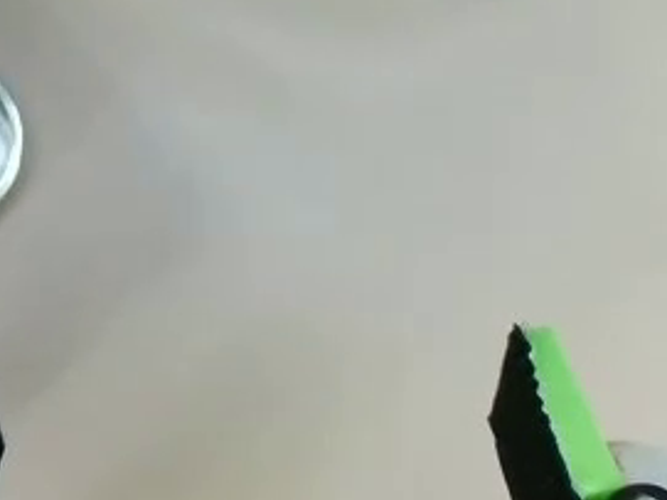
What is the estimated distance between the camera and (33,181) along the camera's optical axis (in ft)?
1.129

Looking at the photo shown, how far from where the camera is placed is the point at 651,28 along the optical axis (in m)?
0.385

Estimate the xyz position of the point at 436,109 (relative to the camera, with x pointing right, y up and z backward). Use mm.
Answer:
(44, 58, -370)

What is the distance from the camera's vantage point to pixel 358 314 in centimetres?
36.7

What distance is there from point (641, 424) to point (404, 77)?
190mm

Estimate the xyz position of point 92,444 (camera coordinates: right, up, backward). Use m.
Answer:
(-0.096, -0.081, -0.352)

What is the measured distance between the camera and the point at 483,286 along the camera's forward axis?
37.5 cm

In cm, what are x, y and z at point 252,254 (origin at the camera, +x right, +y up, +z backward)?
(-3.2, -0.2, -35.9)

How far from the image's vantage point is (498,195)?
0.375 meters

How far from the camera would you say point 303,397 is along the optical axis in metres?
0.365

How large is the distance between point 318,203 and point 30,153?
0.119m

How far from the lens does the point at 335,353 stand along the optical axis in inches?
14.42

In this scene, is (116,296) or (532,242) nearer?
(116,296)

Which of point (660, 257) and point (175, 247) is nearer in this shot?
point (175, 247)

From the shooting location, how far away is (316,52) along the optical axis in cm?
36.1

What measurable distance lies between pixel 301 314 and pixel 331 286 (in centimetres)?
1.6

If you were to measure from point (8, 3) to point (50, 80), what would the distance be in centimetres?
3.7

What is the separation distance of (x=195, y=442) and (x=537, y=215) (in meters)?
0.171

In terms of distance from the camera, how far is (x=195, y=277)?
1.168 ft

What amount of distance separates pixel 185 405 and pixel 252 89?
13.1cm
